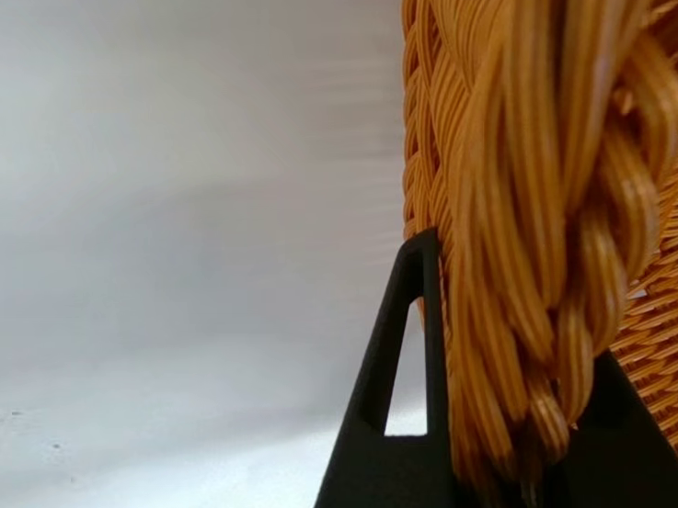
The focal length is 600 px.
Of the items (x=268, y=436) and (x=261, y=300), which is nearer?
(x=261, y=300)

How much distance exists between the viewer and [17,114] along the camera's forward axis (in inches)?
6.36

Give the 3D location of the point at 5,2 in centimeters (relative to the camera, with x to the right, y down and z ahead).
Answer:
(-7.5, -5.7, 15.0)

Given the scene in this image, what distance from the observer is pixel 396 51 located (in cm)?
17.8

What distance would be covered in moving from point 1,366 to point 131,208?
64 mm

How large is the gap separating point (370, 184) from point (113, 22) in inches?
3.28

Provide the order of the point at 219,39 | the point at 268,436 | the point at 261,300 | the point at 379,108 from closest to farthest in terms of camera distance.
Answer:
the point at 219,39, the point at 379,108, the point at 261,300, the point at 268,436

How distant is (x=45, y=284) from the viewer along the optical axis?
0.606 ft

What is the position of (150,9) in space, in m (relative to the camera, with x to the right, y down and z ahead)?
(-0.046, -0.060, 0.157)

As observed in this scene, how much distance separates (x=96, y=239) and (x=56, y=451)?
0.082 m

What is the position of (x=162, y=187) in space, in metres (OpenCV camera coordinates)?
(-0.049, -0.019, 0.180)

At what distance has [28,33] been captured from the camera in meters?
0.154

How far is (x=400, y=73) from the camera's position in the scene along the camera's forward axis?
181 millimetres

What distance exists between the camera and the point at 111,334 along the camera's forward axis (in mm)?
198

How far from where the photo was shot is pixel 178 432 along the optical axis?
8.85 inches

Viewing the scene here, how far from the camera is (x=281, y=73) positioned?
17.3 cm

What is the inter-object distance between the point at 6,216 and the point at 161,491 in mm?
121

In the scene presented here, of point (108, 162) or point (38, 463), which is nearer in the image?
point (108, 162)

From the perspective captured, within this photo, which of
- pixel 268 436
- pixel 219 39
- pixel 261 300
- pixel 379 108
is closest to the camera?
pixel 219 39

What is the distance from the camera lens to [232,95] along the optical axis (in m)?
0.172

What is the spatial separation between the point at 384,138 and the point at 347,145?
1.3 cm

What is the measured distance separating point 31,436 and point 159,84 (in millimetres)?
124

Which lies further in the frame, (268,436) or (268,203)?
(268,436)
